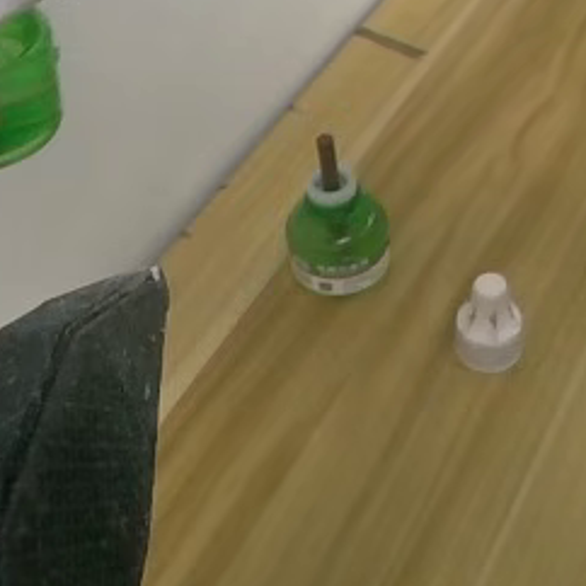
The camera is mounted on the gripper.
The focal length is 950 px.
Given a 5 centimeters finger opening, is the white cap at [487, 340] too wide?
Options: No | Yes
No
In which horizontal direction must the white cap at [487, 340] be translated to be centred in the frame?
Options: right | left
left
